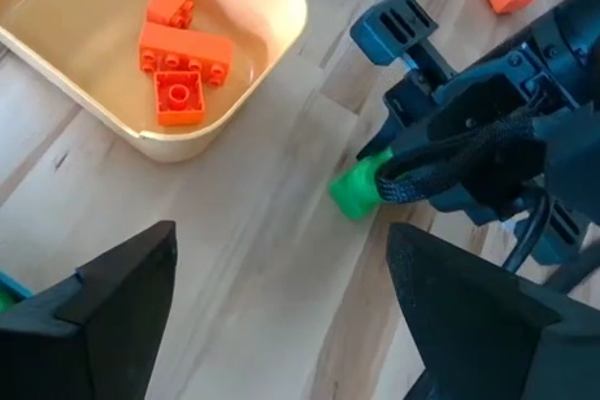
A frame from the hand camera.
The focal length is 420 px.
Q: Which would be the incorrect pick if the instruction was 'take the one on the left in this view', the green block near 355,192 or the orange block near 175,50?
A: the green block
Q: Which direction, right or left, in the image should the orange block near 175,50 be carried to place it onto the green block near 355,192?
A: right
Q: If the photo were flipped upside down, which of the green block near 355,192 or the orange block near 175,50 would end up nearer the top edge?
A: the green block
